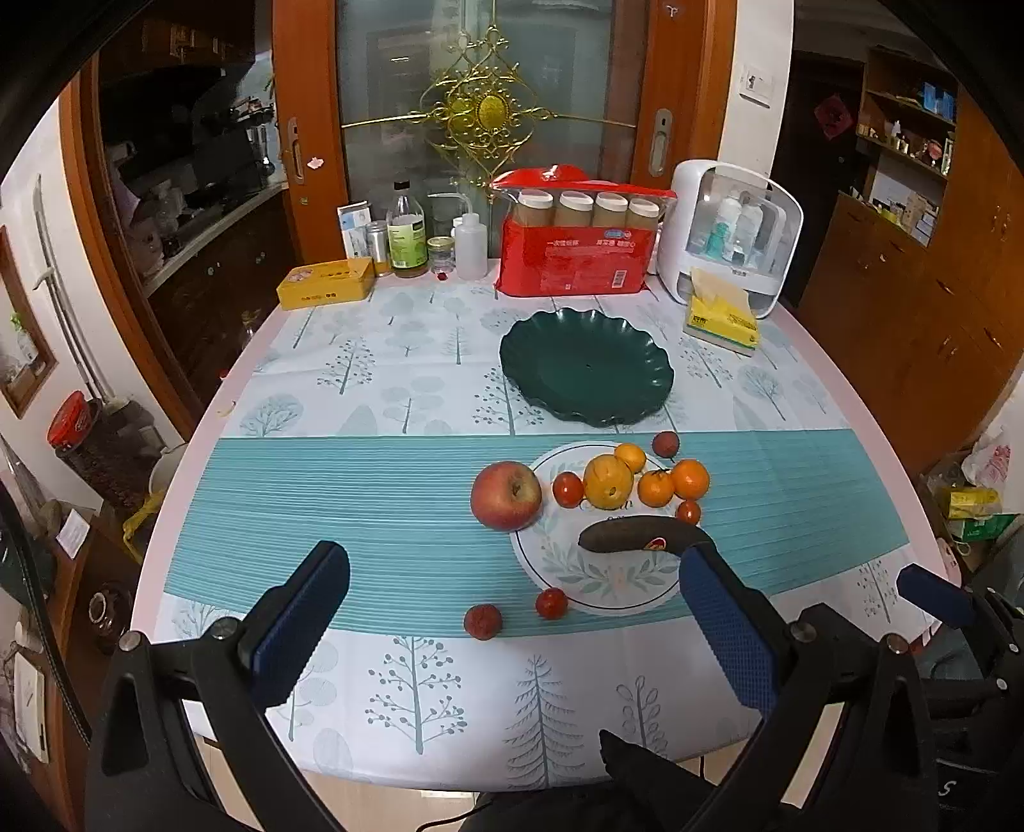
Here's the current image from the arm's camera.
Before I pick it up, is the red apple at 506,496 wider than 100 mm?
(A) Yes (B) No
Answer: B
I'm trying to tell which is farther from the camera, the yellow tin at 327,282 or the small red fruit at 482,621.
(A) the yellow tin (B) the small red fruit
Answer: A
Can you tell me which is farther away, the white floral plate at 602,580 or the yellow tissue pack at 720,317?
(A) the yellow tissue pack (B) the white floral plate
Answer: A
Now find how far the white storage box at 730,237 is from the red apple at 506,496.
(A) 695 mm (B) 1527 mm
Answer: A
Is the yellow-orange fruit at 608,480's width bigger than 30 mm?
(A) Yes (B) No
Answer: A
